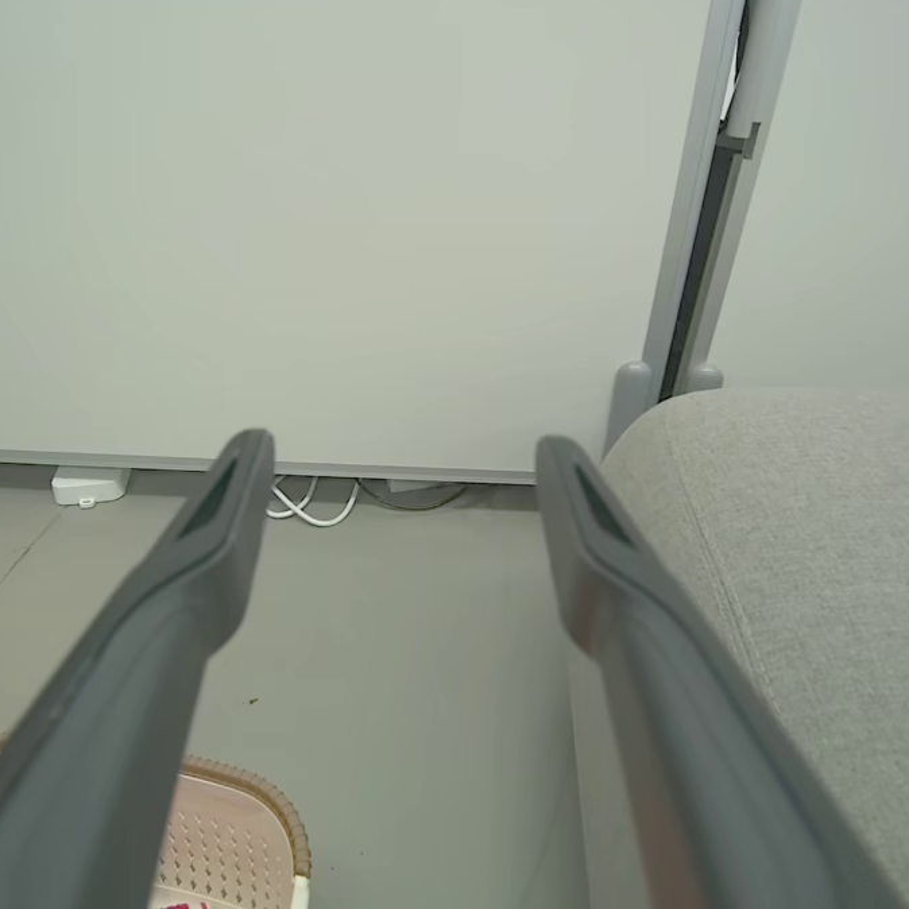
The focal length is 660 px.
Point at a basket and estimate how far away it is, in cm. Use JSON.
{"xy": [232, 859], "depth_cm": 44.2}
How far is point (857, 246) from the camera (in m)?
0.655
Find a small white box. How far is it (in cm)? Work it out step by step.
Location: (82, 486)
Opposite edges: (51, 486), (124, 489)
Size in the image = √((124 − 51)² + (489 − 486)²) = 73 px
Real size ≈ 9.5 cm
Depth = focal length × real size ÷ size in the image = 660 × 9.5 ÷ 73 = 85.9 cm
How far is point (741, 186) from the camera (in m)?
0.635
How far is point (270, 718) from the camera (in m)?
0.623
